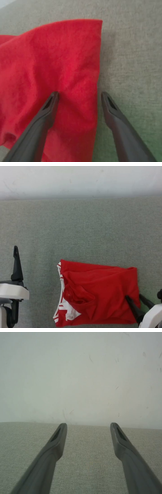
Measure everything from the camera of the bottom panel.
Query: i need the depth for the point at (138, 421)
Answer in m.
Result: That's 0.522m.
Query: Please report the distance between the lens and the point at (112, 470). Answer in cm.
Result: Somewhere near 22.2cm.
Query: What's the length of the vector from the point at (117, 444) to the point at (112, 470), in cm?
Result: Best guess: 18.0cm.
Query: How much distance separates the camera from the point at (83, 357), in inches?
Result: The depth is 16.6in.
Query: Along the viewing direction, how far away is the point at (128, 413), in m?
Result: That's 0.509m.
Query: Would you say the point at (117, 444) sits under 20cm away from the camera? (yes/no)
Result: Yes.
